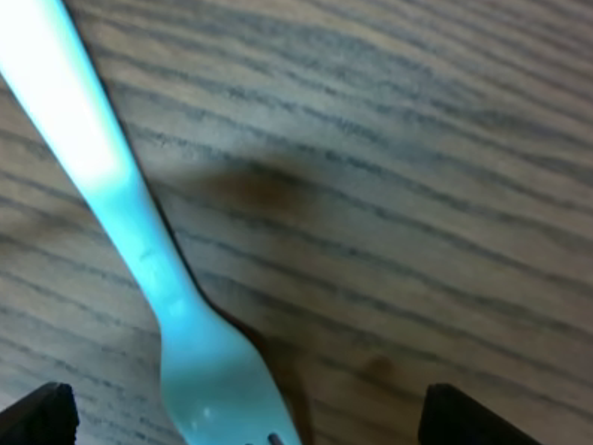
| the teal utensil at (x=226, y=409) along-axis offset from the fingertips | 1.3 cm |
